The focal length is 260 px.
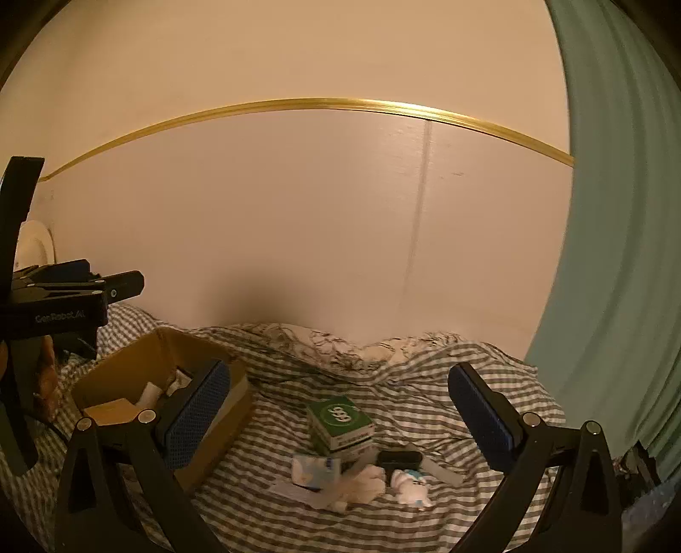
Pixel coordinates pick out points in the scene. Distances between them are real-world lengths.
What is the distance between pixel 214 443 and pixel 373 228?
18.28 inches

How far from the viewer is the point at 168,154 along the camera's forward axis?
0.46m

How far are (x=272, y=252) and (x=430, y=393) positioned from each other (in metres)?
0.42

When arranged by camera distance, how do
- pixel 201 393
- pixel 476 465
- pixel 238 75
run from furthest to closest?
pixel 238 75 > pixel 476 465 > pixel 201 393

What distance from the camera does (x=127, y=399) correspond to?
0.34 m

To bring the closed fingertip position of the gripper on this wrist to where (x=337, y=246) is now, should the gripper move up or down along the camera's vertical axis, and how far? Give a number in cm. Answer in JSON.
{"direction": "up", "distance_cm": 10.8}

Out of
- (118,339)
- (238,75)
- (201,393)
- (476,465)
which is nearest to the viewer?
(201,393)

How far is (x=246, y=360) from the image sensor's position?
532 mm

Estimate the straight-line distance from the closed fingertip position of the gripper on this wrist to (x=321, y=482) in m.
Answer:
0.32

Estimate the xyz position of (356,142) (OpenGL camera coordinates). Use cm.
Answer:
(3.0, 25.5, -42.3)

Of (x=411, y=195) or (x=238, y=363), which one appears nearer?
(x=238, y=363)

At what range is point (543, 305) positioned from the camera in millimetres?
482

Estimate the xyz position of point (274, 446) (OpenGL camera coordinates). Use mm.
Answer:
(-113, -281, -386)

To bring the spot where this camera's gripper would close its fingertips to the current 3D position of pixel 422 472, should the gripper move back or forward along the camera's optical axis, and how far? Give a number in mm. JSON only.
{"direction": "forward", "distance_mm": 209}

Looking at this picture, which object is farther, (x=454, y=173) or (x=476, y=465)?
(x=454, y=173)

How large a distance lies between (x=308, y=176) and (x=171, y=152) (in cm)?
34.2

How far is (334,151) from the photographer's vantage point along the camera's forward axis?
1.419ft

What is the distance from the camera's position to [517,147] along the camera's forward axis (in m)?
0.38

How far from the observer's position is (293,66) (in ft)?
1.23

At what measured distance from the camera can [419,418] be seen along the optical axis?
41.8 cm

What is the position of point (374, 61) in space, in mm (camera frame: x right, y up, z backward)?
(66, 420, -357)

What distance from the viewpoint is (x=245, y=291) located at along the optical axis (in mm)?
552

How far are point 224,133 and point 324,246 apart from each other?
31.9cm

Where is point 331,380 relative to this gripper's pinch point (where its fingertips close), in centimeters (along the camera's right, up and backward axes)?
(-1.7, -16.4, -39.5)

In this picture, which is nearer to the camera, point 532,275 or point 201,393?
point 201,393

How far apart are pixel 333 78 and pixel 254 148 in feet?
0.68

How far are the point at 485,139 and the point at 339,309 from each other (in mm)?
455
